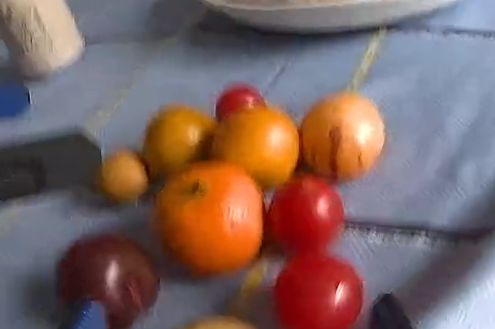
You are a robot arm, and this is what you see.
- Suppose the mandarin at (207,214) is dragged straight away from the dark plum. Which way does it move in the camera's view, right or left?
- Right
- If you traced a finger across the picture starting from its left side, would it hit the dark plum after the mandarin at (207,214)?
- No
